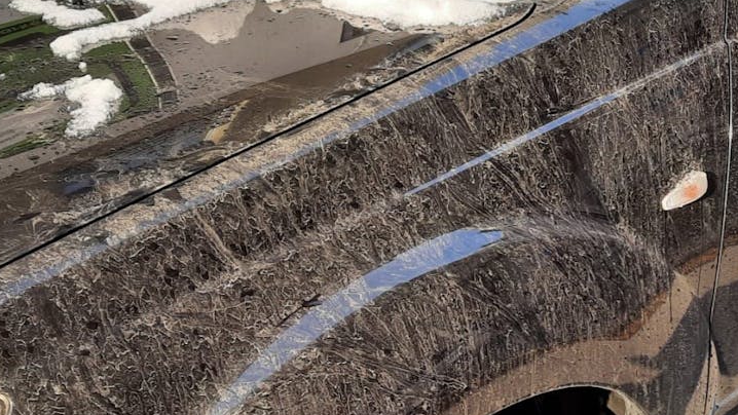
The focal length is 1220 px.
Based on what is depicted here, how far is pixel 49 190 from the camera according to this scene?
4.40 ft

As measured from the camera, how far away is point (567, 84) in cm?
166

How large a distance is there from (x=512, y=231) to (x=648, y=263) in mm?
282

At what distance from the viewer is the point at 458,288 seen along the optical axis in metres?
1.46

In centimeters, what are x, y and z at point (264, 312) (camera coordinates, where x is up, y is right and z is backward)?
(-11, -11, -131)

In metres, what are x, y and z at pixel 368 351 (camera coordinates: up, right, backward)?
(-0.16, 0.00, -1.36)

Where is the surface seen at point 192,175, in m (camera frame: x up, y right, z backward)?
(0.04, -0.20, -1.36)

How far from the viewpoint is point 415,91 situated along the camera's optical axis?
1533 millimetres

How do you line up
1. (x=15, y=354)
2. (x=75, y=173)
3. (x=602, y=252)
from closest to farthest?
(x=15, y=354), (x=75, y=173), (x=602, y=252)

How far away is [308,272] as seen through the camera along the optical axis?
1.36 meters

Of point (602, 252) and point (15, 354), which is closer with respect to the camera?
point (15, 354)

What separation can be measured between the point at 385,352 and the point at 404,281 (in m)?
0.09

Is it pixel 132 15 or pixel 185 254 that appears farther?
pixel 132 15

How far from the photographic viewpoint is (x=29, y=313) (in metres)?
1.19

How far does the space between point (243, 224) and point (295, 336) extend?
136 mm

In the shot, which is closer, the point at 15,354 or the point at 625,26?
the point at 15,354

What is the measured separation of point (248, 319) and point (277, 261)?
3.2 inches

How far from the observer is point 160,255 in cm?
128

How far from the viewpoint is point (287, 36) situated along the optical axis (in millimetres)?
1750

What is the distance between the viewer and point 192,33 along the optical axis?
1.77 meters

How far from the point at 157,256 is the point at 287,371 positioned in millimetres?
184

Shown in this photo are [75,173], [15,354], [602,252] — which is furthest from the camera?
[602,252]

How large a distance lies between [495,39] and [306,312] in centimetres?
52
